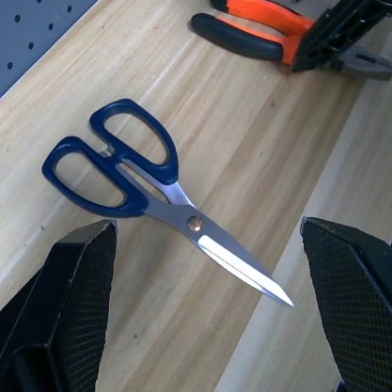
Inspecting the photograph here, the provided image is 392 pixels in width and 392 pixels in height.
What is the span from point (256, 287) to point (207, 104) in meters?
0.136

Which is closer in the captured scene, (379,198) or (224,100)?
(379,198)

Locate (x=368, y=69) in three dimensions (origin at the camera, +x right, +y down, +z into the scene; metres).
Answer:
(0.123, -0.091, 0.271)

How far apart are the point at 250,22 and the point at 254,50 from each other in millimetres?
46

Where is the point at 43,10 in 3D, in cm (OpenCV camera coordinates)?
(-11.6, -14.2, 27.4)

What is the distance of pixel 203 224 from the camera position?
0.742ft

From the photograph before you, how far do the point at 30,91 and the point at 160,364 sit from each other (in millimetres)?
218

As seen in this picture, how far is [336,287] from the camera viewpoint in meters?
0.086

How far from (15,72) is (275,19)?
20.8cm

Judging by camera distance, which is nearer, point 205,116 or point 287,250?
point 287,250

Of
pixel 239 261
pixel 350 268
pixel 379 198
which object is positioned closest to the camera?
pixel 350 268

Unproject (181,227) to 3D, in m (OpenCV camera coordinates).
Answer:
(-0.010, 0.019, 0.225)

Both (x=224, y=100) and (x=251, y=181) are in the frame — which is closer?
(x=251, y=181)

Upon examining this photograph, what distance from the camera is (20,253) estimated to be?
0.718ft

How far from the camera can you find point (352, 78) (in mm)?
286

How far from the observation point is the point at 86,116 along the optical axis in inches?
10.44

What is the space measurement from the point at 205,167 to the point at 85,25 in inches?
6.74

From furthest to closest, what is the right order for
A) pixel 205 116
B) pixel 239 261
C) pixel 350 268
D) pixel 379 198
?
pixel 205 116, pixel 379 198, pixel 239 261, pixel 350 268

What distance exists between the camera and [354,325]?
7.7cm

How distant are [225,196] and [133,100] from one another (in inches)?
4.02

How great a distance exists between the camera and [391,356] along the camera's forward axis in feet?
0.210

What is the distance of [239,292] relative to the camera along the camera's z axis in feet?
0.699

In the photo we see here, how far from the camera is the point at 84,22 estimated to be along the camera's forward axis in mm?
310
